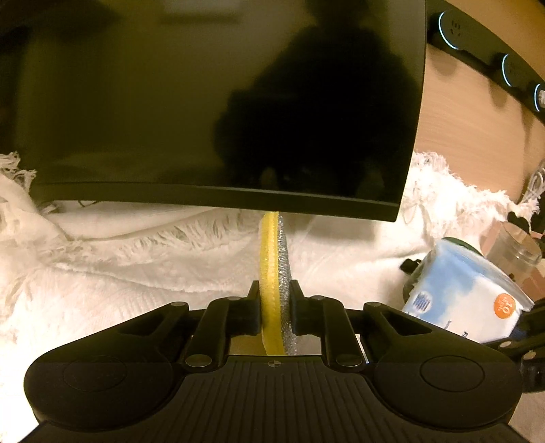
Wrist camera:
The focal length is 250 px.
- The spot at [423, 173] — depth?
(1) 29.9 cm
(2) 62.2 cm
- 1
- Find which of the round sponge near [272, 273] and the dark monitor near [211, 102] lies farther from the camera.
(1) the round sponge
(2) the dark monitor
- 2
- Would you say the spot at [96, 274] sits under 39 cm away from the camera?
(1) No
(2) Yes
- 2
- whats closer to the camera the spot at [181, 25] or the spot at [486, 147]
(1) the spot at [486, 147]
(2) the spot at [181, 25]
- 2
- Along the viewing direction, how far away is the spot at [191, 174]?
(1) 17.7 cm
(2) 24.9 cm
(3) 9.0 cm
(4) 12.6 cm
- 1
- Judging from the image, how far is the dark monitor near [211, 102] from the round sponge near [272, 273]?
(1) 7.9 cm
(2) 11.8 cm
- 2
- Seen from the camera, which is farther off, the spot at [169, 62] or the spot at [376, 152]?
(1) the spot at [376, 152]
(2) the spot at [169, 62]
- 1
